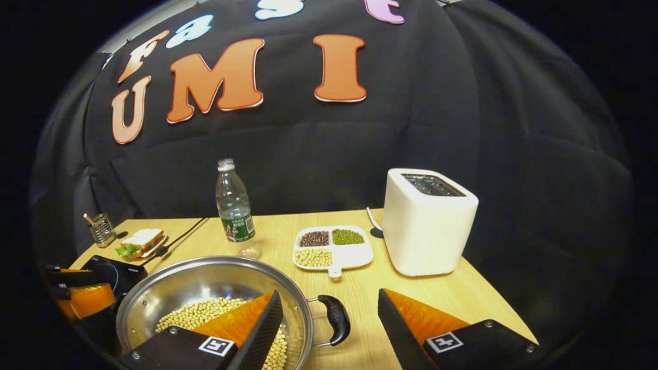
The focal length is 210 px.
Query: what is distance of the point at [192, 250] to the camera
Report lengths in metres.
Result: Approximately 0.380 m.
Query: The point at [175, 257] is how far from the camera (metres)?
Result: Approximately 0.342 m.
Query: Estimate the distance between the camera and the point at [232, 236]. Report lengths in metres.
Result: Approximately 0.326 m.
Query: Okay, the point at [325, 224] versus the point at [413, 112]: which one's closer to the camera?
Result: The point at [325, 224].
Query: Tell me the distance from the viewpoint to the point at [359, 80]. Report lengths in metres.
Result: Approximately 0.528 m.
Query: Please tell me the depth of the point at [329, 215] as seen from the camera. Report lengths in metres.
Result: Approximately 0.535 m.
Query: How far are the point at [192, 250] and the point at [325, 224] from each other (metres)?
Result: Approximately 0.338 m.
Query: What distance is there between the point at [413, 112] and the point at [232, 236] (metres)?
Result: Approximately 0.616 m.
